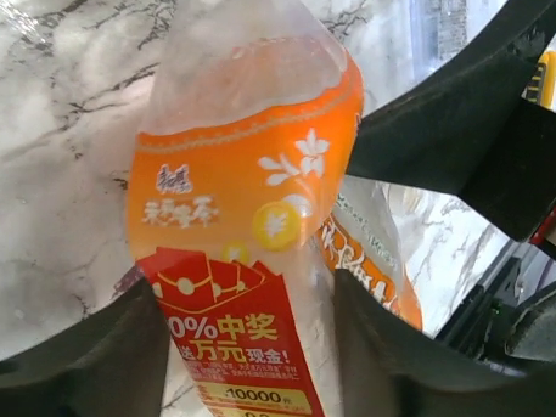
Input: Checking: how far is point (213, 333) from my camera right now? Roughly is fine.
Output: About 0.12 m.
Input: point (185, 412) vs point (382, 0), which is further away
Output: Point (382, 0).
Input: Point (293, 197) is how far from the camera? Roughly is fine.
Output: About 0.10 m.
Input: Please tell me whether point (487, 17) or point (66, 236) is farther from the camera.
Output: Point (487, 17).
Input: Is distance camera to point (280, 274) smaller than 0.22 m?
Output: Yes.
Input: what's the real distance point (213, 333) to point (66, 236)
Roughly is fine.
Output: About 0.07 m.
